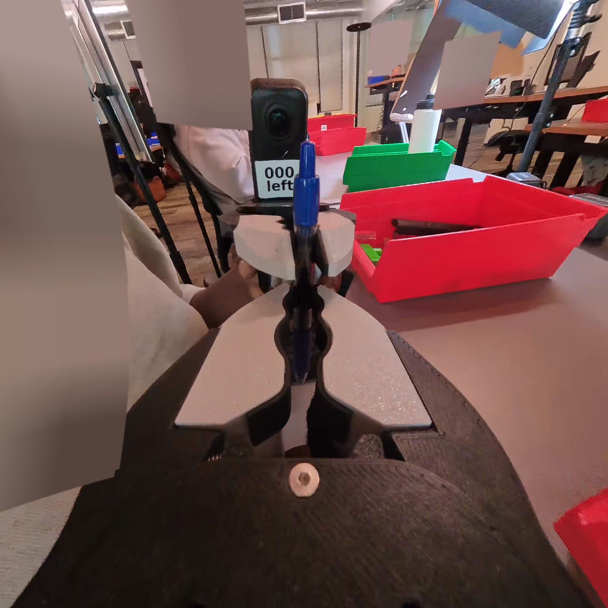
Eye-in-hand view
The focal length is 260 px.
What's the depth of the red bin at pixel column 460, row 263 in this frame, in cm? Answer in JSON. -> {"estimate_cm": 33}
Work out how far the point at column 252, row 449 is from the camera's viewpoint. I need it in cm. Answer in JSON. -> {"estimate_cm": 6}
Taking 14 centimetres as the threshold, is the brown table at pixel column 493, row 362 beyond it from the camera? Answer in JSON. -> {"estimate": true}
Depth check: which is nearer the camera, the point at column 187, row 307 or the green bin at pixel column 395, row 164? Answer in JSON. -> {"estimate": "point at column 187, row 307"}
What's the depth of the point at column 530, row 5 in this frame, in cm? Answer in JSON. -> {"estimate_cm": 55}
